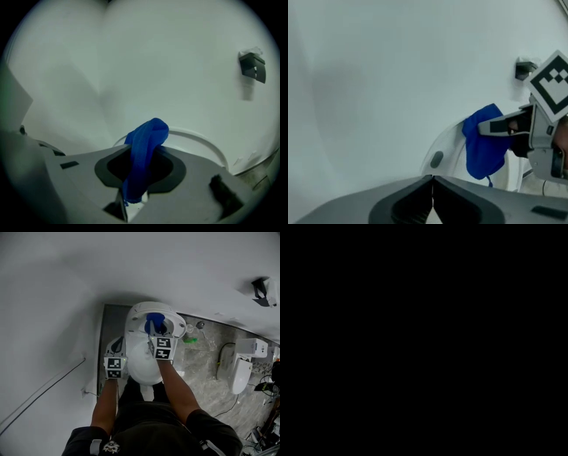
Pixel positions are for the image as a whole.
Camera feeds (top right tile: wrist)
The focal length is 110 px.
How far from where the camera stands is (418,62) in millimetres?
437

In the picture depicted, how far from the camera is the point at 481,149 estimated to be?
0.201m

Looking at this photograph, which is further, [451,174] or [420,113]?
[420,113]

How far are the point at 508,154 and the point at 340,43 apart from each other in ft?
2.382

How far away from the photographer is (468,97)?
1.704 feet

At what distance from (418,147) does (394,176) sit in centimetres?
20.6

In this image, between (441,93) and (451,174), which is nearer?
(451,174)

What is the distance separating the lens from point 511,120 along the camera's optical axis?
0.483ft

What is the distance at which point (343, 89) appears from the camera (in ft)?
1.268

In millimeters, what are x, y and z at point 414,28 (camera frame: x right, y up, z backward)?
(-57, 345, -403)

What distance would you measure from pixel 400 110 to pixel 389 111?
43 mm

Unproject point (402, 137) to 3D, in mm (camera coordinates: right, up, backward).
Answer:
(-114, -113, -481)

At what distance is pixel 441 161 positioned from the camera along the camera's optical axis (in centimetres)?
22.9

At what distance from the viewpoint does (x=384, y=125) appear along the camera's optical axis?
453 mm

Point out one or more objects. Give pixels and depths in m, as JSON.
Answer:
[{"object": "cloth", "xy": [484, 143], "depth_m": 0.201}]

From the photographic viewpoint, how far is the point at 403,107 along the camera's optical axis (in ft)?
1.503

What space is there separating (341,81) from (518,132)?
55.8cm

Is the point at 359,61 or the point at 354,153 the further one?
the point at 354,153
